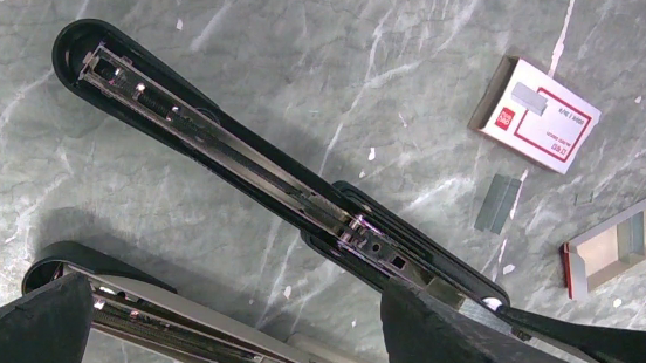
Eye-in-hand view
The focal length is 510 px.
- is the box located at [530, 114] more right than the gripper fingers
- yep
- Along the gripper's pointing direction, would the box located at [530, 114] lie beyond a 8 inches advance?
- nope
